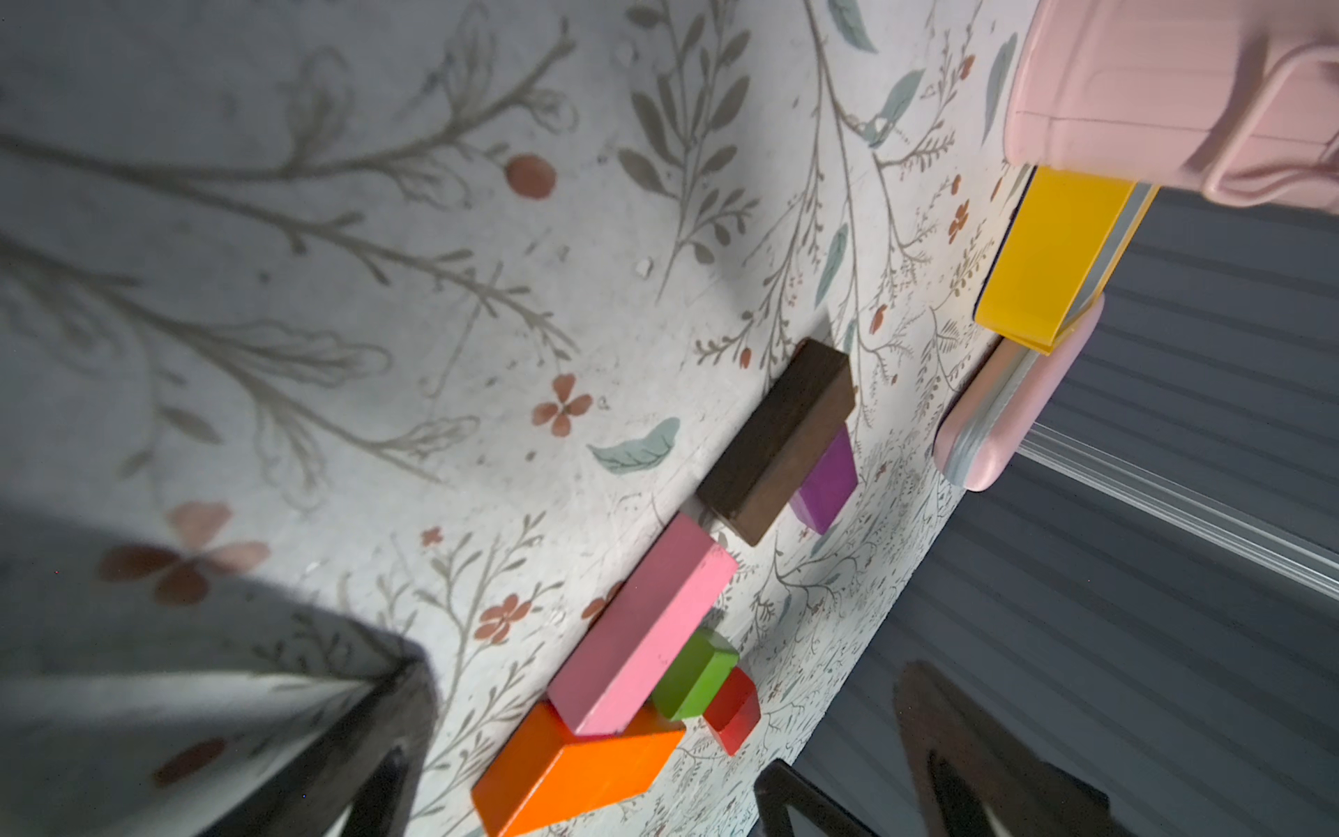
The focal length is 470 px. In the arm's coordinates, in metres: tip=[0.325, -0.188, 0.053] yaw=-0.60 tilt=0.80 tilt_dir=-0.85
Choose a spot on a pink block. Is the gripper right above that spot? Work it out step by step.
Pink block: at (611, 672)
Spot straight below the gripper: (566, 572)
Gap right in the picture: about 0.001 m
Gap up in the picture: about -0.030 m
Picture right, in the arm's axes = (cos(yaw), sin(yaw)) = (cos(-0.60), sin(-0.60)) = (0.825, -0.565)
Picture up, in the arm's axes = (-sin(yaw), cos(yaw)) = (0.565, 0.825)
Move = gap right * picture right + gap up * picture up = 0.001 * (0.825, -0.565) + (-0.030) * (0.565, 0.825) = (-0.016, -0.025) m
New position = tip + move = (0.325, -0.188) + (-0.016, -0.025) = (0.309, -0.213) m
Distance to move = sqrt((-0.016)^2 + (-0.025)^2) = 0.030 m
Lined up (within 0.02 m)? 0.030 >= 0.02, so no
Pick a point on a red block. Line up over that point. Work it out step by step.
Red block: at (732, 716)
Spot straight below the gripper: (566, 572)
Gap right in the picture: about 0.062 m
Gap up in the picture: about -0.154 m
Picture right, in the arm's axes = (cos(yaw), sin(yaw)) = (cos(-0.60), sin(-0.60)) = (0.825, -0.565)
Picture up, in the arm's axes = (-sin(yaw), cos(yaw)) = (0.565, 0.825)
Move = gap right * picture right + gap up * picture up = 0.062 * (0.825, -0.565) + (-0.154) * (0.565, 0.825) = (-0.036, -0.162) m
New position = tip + move = (0.325, -0.188) + (-0.036, -0.162) = (0.289, -0.350) m
Distance to move = sqrt((-0.036)^2 + (-0.162)^2) = 0.166 m
Already lined up (within 0.02 m)? 0.166 >= 0.02, so no
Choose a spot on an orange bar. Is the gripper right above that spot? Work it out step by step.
Orange bar: at (555, 774)
Spot straight below the gripper: (566, 572)
Gap right in the picture: about -0.021 m
Gap up in the picture: about -0.049 m
Picture right, in the arm's axes = (cos(yaw), sin(yaw)) = (cos(-0.60), sin(-0.60)) = (0.825, -0.565)
Picture up, in the arm's axes = (-sin(yaw), cos(yaw)) = (0.565, 0.825)
Move = gap right * picture right + gap up * picture up = -0.021 * (0.825, -0.565) + (-0.049) * (0.565, 0.825) = (-0.045, -0.029) m
New position = tip + move = (0.325, -0.188) + (-0.045, -0.029) = (0.280, -0.217) m
Distance to move = sqrt((-0.045)^2 + (-0.029)^2) = 0.054 m
Lined up (within 0.02 m)? 0.054 >= 0.02, so no
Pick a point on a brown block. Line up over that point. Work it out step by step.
Brown block: at (783, 440)
Spot straight below the gripper: (566, 572)
Gap right in the picture: about 0.067 m
Gap up in the picture: about 0.010 m
Picture right, in the arm's axes = (cos(yaw), sin(yaw)) = (cos(-0.60), sin(-0.60)) = (0.825, -0.565)
Picture up, in the arm's axes = (-sin(yaw), cos(yaw)) = (0.565, 0.825)
Move = gap right * picture right + gap up * picture up = 0.067 * (0.825, -0.565) + 0.010 * (0.565, 0.825) = (0.061, -0.030) m
New position = tip + move = (0.325, -0.188) + (0.061, -0.030) = (0.386, -0.218) m
Distance to move = sqrt(0.061^2 + (-0.030)^2) = 0.068 m
Already lined up (within 0.02 m)? 0.068 >= 0.02, so no
